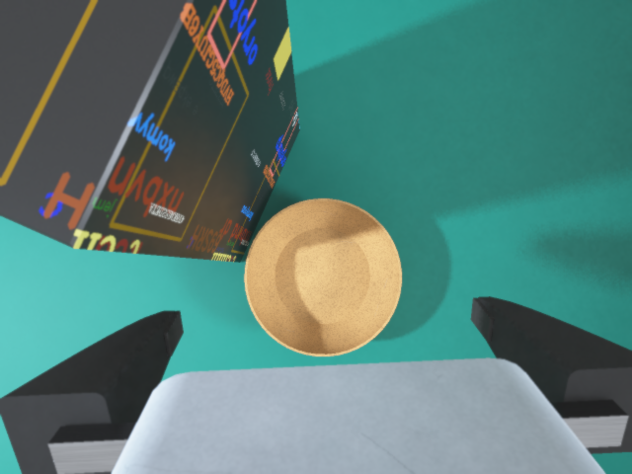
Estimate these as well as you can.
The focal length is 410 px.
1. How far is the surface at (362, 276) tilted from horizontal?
0°
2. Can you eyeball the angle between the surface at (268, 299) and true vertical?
40°
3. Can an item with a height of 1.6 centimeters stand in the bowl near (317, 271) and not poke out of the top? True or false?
true
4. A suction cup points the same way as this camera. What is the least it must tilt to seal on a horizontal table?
4°
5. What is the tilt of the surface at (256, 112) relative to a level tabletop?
90°
